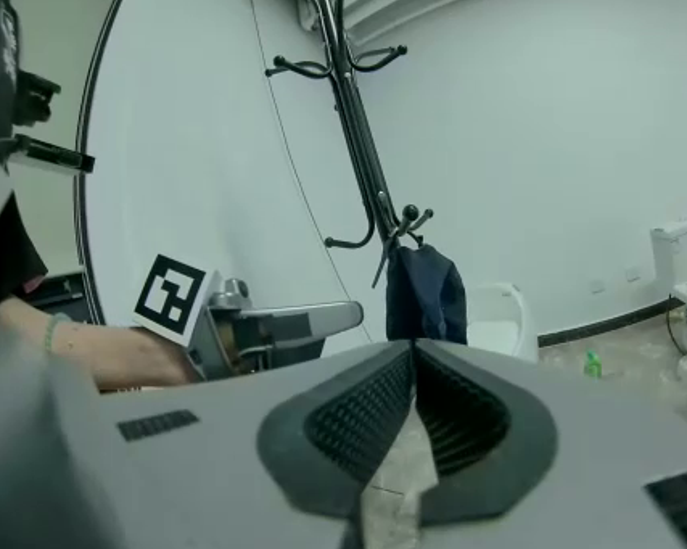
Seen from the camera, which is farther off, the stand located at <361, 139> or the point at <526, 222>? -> the point at <526, 222>
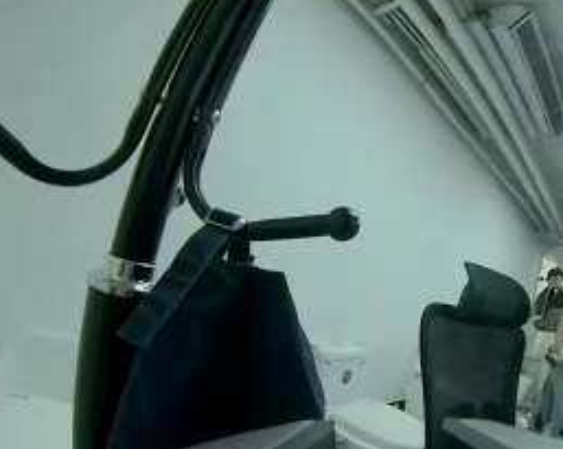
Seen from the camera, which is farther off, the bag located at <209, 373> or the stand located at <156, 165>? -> the stand
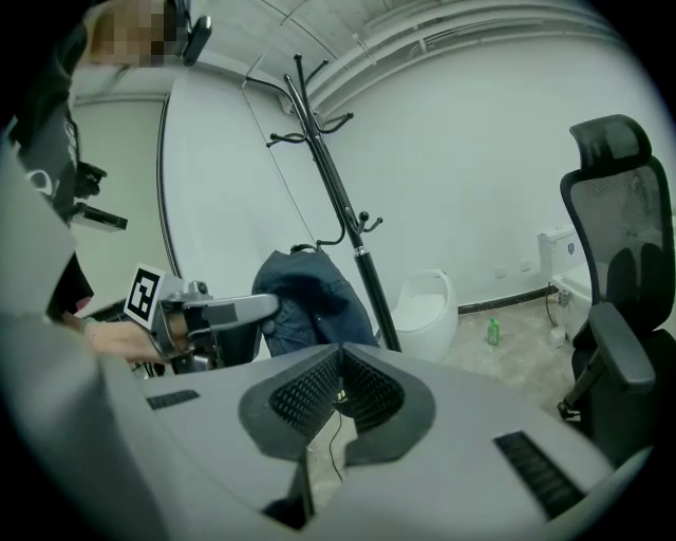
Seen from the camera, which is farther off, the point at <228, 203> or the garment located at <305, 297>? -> the point at <228, 203>
